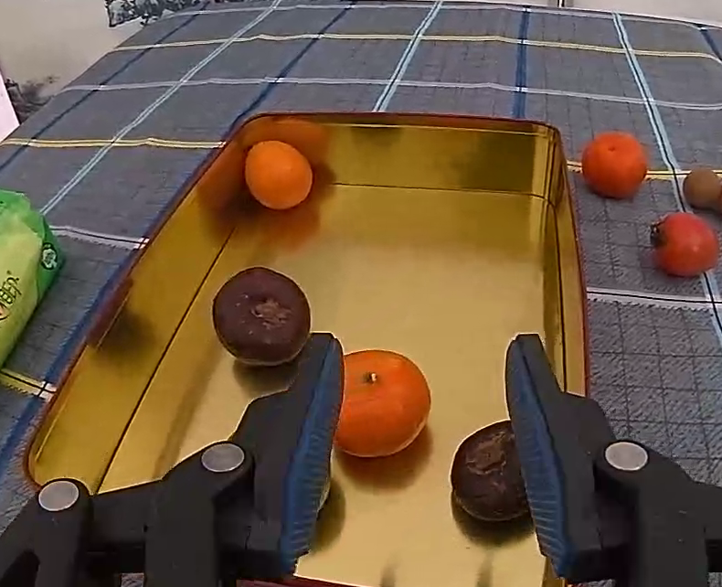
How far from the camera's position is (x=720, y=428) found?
0.19 metres

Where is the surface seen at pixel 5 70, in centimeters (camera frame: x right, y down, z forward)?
(-68.4, -37.8, 84.1)

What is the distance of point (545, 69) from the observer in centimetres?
43.1

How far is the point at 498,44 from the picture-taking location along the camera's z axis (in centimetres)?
47.8

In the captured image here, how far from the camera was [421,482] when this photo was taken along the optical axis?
0.20m

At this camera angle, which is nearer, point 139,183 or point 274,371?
point 274,371

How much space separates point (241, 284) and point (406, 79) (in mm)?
280

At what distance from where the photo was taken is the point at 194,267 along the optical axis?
0.889 feet

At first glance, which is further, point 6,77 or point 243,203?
point 6,77

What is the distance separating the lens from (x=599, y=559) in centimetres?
6.9

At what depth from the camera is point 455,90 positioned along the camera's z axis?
41.4cm

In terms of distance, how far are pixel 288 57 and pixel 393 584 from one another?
0.46 m

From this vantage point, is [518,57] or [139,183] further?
[518,57]

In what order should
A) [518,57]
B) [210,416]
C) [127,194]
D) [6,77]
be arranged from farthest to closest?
1. [6,77]
2. [518,57]
3. [127,194]
4. [210,416]

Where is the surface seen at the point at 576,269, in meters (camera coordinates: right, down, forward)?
(0.080, -0.008, 0.198)

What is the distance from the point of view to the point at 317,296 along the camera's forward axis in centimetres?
27.1

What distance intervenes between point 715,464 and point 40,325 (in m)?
0.33

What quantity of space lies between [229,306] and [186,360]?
0.131ft

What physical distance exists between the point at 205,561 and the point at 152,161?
0.37 m

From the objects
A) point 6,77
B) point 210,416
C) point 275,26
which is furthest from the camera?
point 6,77

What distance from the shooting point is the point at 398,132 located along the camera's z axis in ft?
0.97

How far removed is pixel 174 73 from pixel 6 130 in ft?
2.28

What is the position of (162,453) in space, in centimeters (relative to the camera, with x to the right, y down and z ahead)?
(-8.2, 6.7, 21.5)
